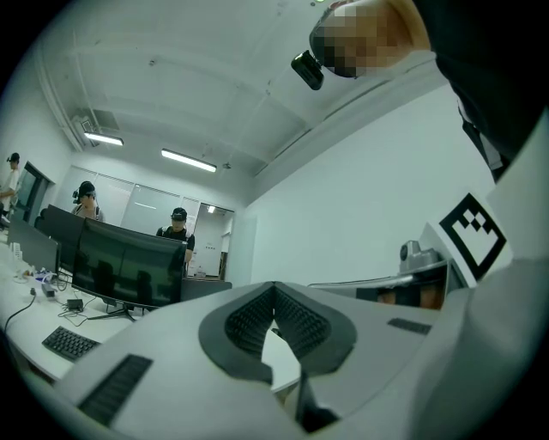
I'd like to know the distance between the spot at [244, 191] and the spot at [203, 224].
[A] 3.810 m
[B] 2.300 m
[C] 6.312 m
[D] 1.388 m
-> [D] 1.388 m
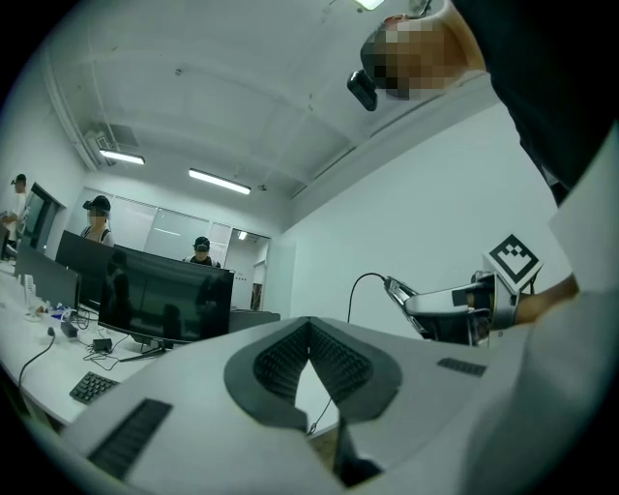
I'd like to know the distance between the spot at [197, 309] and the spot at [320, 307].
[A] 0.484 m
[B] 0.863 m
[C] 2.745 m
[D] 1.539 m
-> [D] 1.539 m
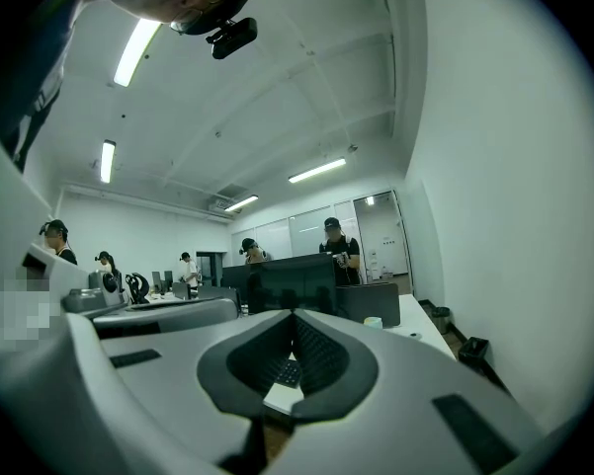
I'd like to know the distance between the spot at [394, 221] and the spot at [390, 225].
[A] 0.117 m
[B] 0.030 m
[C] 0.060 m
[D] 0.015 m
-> [A] 0.117 m
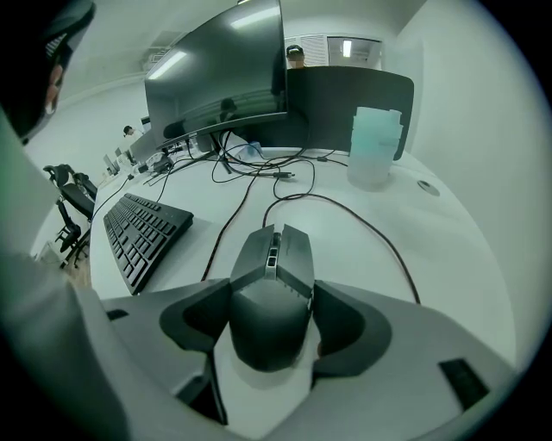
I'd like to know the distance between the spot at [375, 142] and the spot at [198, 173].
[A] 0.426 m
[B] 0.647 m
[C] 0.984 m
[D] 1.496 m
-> [A] 0.426 m
